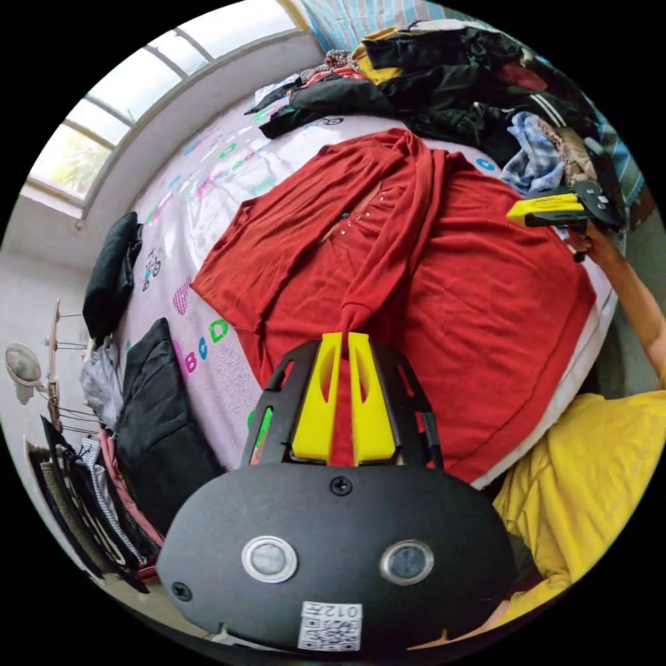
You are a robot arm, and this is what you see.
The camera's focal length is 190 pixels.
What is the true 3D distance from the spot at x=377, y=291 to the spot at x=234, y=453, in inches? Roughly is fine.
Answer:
19 inches
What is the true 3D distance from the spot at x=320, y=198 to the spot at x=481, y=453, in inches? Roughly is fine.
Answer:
24 inches
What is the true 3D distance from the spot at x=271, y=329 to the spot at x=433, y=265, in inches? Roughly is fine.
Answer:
13 inches
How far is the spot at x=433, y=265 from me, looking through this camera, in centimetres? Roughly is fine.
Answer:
32 centimetres
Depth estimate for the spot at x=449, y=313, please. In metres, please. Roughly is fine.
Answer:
0.30 metres
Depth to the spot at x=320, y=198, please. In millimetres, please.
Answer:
386 millimetres
